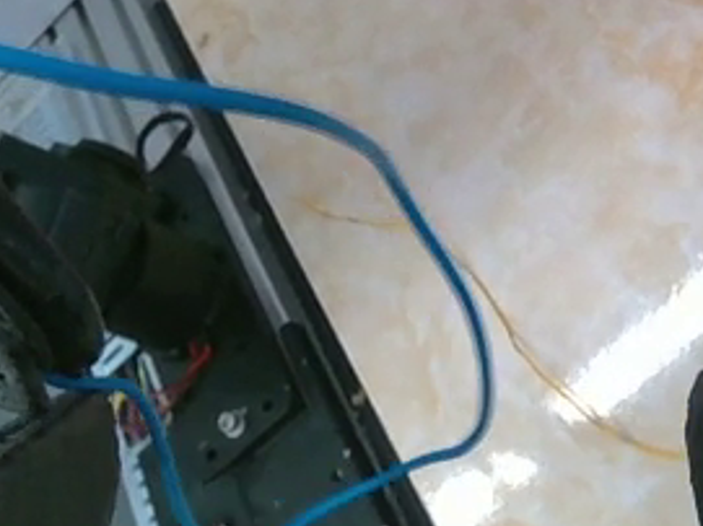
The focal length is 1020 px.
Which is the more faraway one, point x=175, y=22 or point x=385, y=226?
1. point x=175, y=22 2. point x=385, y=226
1
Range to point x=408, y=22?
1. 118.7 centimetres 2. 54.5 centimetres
2
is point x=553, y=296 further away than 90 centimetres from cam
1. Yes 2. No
2
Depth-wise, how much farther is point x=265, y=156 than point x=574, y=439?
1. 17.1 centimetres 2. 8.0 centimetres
1
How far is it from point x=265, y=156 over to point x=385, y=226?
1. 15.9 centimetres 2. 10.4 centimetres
2
